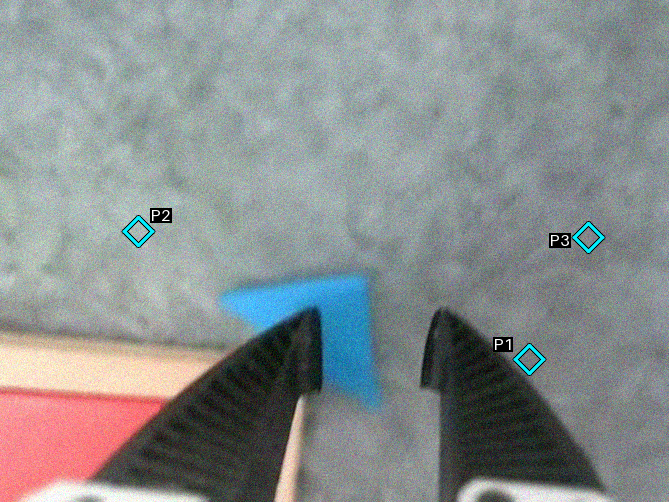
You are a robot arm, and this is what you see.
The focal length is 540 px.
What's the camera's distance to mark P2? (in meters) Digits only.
0.131
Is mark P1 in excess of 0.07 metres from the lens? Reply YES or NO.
YES
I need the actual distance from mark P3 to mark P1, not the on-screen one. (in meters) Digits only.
0.037
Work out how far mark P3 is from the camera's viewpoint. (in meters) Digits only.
0.146
